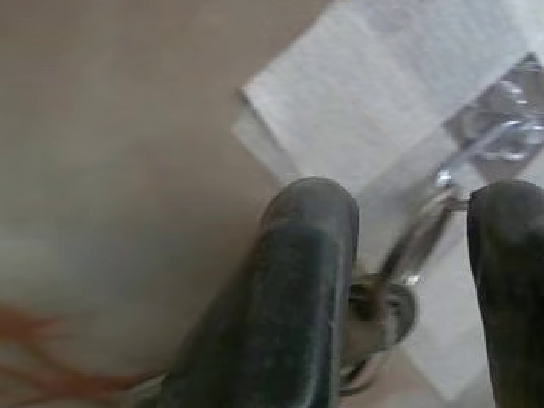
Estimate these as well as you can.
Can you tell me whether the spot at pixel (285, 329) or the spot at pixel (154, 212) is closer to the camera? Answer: the spot at pixel (285, 329)
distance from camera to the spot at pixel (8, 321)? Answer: 4.7 in
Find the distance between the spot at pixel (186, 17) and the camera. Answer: 4.1 in
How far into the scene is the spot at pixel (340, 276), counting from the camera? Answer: 2.9 in
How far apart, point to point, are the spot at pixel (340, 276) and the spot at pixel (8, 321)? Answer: 2.8 in
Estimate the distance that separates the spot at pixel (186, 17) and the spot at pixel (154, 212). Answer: 1.4 in
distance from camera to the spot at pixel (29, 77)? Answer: 4.0 in
